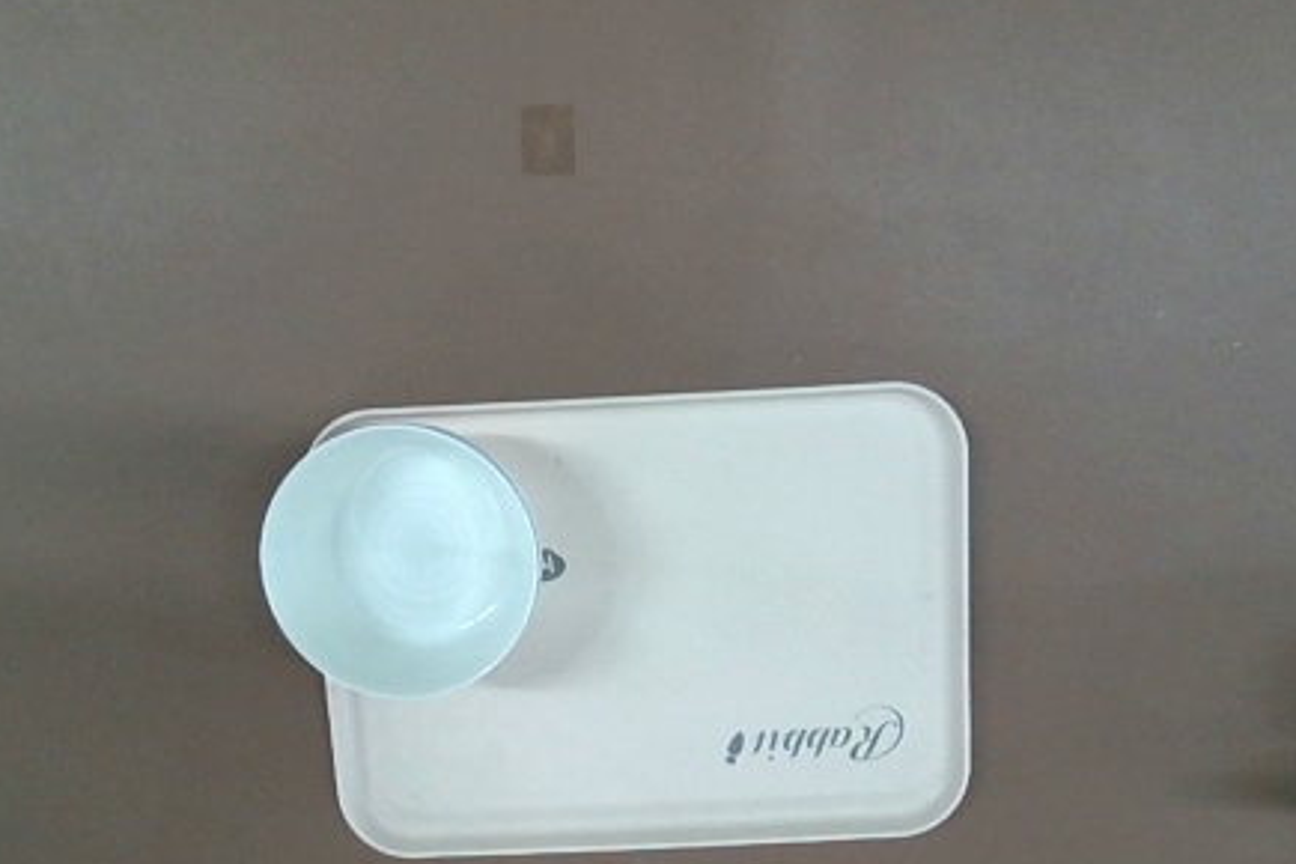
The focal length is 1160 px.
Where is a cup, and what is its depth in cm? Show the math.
Position in the image: (397, 555)
Edges: (301, 461), (501, 661)
Span in pixels = √((501 − 301)² + (661 − 461)²) = 283 px
True span ≈ 12.2 cm
Distance = focal length × true span ÷ span in pixels = 1160 × 12.2 ÷ 283 = 50.0 cm
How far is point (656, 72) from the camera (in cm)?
51.2
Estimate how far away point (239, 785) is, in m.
0.576
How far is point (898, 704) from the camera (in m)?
0.558
